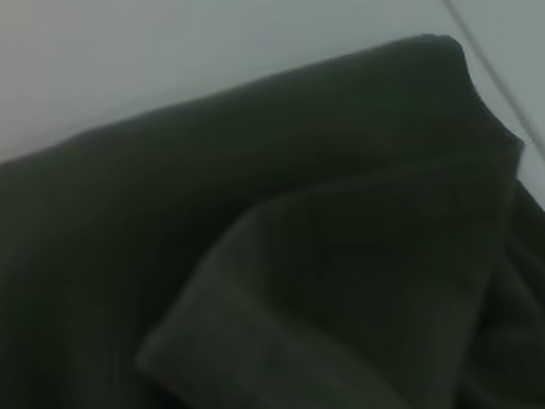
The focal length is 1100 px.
The camera sees the spot at pixel column 136, row 88 at a depth of 0.36 metres.
Along the camera's viewing axis, the spot at pixel column 110, row 64 is 0.36 metres out.
The estimated distance from the spot at pixel column 317, row 84 to the spot at pixel column 110, row 64 is 0.07 metres.
In camera coordinates, the spot at pixel column 439, row 101 has a depth of 0.38 metres.
